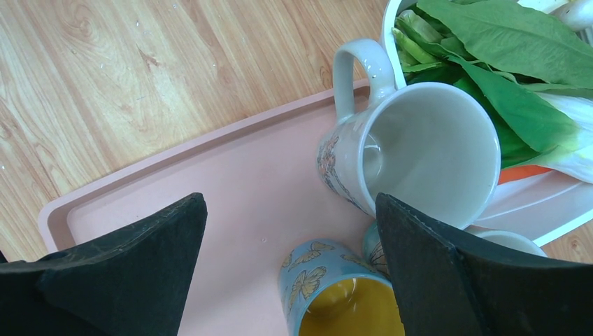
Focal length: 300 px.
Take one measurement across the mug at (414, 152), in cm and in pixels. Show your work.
Real size ≈ 13.2 cm
Endpoints: (335, 107), (490, 195)
Size in the image = √((490 - 335)² + (195 - 107)²) = 178 px
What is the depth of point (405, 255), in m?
0.111
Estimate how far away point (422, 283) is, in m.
0.097
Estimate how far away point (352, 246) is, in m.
0.315
